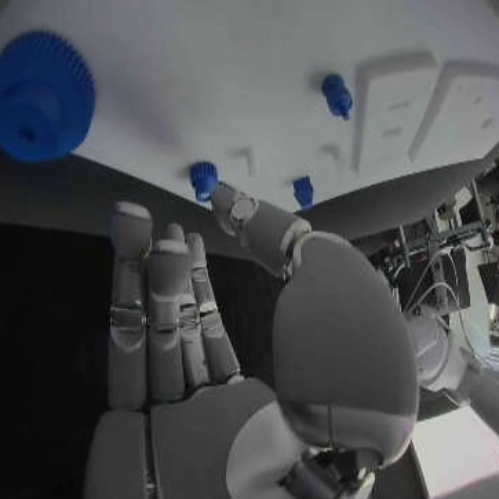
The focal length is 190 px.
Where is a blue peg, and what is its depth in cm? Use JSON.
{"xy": [204, 178], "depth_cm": 13.0}
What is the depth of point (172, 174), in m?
0.138
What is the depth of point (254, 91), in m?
0.083
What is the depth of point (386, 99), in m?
0.076
